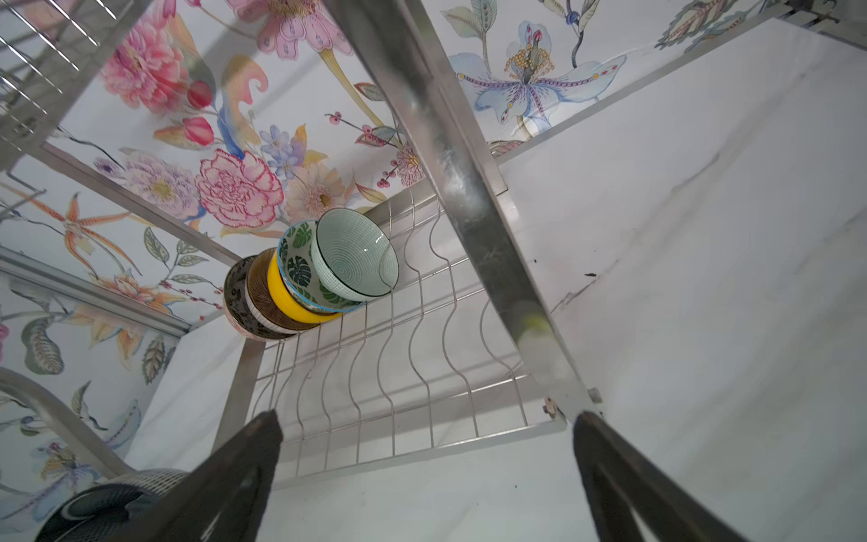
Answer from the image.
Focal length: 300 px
Reading the photo right to left like a line of Arabic text, do you come to the green leaf-print bowl at <299, 275> after or before the photo's centre?
Answer:
after
If you swept your gaze across the photo from one side edge to the other, which edge, right or left, should you start from to reach the green leaf-print bowl at <299, 275> as early as possible?
Answer:
left
Is less or more of the yellow bowl at <287, 303> found on the photo's right half than on its left half?
Answer:
less
Suppose the robot wants the yellow bowl at <287, 303> dead centre in its view. Should it rotate the camera right or left?
Answer:
left
